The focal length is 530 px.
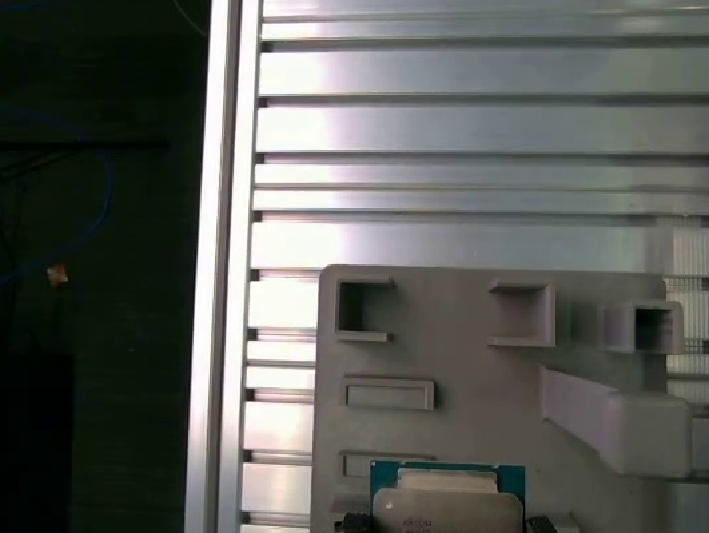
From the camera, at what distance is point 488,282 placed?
1.079ft

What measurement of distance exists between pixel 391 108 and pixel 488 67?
0.069 m

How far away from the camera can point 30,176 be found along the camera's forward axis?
4.205 feet

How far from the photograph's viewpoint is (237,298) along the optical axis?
352 mm

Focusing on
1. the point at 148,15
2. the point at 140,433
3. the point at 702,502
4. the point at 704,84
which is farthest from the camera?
the point at 148,15

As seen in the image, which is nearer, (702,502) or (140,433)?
(702,502)

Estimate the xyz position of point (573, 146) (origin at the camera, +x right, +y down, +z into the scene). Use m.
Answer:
(0.141, -0.077, 0.337)

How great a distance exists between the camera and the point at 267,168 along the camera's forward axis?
0.360 metres

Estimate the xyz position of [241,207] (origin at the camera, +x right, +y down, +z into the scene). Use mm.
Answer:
(-76, -39, 358)

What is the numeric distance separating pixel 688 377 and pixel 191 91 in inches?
47.82

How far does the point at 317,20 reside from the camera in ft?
1.209

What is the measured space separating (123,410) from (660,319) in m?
1.181

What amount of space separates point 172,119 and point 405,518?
1.279 m

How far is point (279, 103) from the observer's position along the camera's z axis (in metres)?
0.366

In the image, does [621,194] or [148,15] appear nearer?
[621,194]

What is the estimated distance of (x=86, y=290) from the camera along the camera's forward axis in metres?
1.238

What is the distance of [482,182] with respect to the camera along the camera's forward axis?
342 millimetres

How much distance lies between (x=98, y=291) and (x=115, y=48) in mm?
585

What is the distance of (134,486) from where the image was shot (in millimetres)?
1173

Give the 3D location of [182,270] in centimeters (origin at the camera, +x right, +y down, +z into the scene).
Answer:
(-39.3, 1.0, 122.1)

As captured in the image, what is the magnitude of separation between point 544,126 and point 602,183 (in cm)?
5.3

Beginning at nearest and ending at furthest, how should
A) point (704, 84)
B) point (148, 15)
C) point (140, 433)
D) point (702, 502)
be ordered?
1. point (702, 502)
2. point (704, 84)
3. point (140, 433)
4. point (148, 15)

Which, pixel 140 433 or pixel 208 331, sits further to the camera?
pixel 140 433
